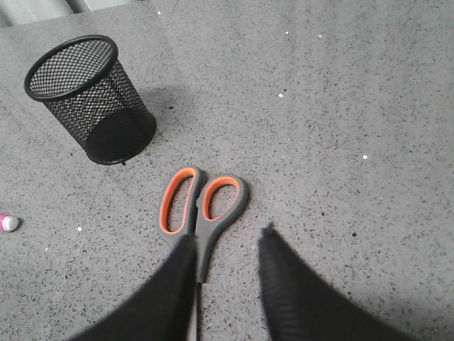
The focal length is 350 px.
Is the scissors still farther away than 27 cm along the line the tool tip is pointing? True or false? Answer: False.
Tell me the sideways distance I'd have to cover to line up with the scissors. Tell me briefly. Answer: Close to 2.4 cm left.
